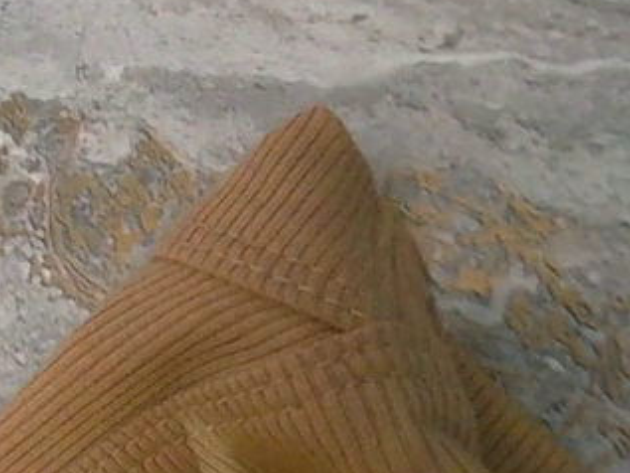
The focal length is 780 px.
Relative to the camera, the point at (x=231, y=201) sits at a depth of 9.5 cm.
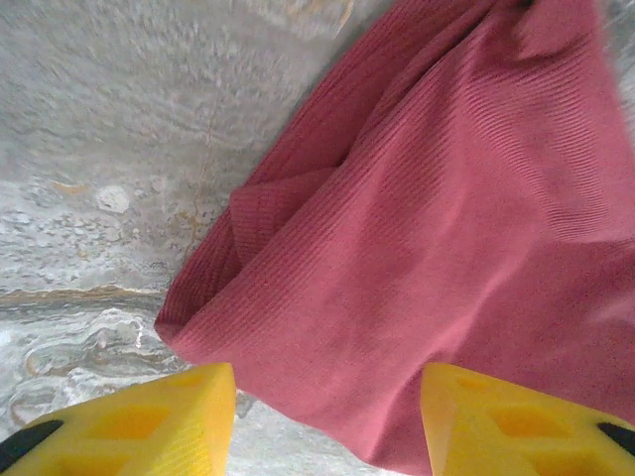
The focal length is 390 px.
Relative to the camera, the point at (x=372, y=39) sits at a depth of 13.0 cm.
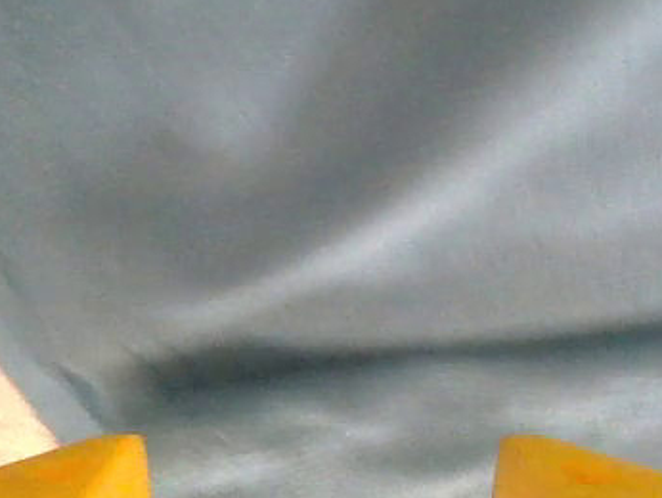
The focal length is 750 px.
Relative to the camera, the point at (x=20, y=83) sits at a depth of 10.3 cm.
